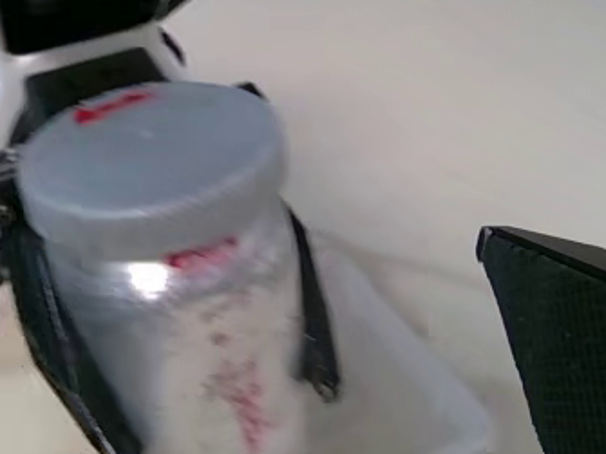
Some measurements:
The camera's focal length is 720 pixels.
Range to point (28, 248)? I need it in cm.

16.0 cm, roughly.

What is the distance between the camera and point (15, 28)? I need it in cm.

Somewhere near 15.9 cm.

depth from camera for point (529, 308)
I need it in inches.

3.8 in or so.

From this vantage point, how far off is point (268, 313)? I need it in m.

Depth: 0.133 m.

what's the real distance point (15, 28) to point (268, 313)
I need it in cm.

Best guess: 9.1 cm.

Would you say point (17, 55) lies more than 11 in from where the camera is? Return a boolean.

false

